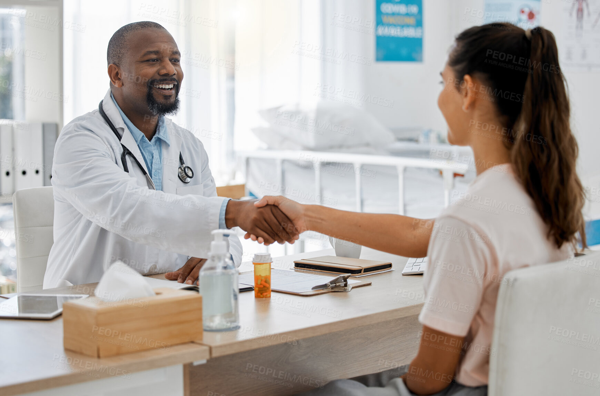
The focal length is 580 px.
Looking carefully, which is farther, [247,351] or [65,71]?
[65,71]

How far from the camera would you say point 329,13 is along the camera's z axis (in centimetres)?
461

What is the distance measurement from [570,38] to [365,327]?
397cm

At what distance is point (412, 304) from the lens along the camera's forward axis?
131 centimetres

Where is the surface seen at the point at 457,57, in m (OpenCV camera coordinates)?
(0.31, -0.28, 1.16)

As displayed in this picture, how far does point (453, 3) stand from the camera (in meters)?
5.38

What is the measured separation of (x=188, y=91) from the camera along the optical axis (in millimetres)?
3697

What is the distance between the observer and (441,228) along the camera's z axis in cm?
102

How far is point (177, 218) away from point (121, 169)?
0.30 m

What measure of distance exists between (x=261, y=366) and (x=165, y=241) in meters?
0.41

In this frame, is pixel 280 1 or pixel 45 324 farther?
pixel 280 1

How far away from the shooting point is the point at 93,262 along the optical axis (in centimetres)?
177

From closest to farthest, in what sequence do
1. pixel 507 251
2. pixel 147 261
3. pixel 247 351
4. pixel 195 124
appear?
pixel 507 251
pixel 247 351
pixel 147 261
pixel 195 124

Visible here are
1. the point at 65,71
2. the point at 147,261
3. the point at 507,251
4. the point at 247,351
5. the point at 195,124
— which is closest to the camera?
the point at 507,251

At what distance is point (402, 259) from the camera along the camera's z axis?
1.86 meters

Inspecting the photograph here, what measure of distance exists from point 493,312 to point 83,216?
1.24 m

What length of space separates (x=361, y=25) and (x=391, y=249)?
151 inches

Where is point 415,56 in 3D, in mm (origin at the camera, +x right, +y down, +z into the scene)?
(1049, -1285, 5262)

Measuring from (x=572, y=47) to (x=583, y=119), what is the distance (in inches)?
23.2

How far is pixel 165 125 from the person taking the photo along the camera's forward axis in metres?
2.01

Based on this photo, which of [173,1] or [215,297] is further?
[173,1]

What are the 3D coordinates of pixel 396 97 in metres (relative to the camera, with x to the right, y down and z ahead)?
(0.87, -0.91, 5.22)

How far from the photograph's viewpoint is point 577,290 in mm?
1013
